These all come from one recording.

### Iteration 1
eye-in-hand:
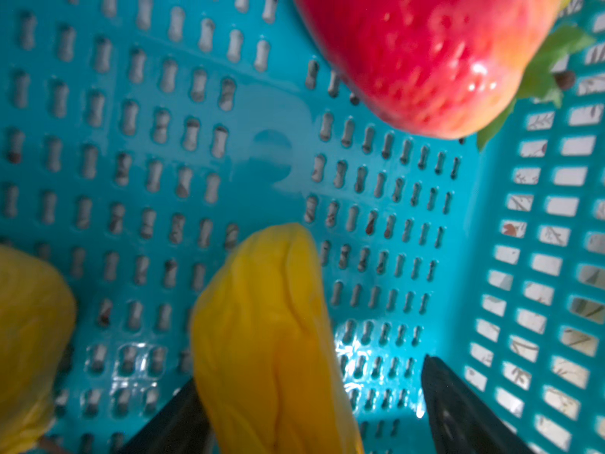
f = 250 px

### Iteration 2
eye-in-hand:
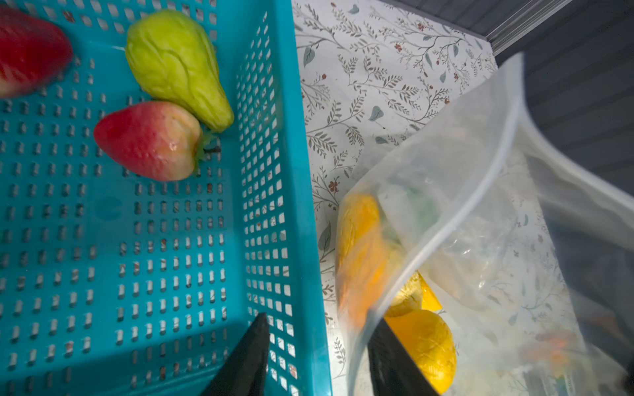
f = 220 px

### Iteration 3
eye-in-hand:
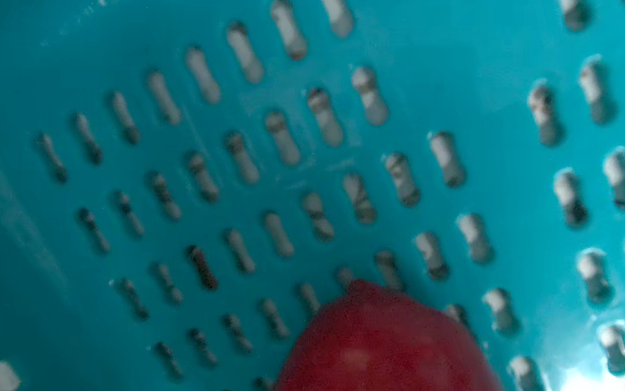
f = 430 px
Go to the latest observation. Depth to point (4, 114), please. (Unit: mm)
97
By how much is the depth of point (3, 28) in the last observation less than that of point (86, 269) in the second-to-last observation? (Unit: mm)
75
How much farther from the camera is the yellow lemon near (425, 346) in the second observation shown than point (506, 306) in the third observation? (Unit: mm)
77
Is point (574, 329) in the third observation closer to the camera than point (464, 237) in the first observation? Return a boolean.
True
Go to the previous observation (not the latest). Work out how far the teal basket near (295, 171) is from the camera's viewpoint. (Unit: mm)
137
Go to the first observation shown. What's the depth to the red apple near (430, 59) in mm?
62
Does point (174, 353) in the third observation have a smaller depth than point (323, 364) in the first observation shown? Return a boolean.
False
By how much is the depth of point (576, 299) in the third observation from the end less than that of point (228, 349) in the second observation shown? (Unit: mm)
110
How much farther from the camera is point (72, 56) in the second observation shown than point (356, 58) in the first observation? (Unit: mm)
110
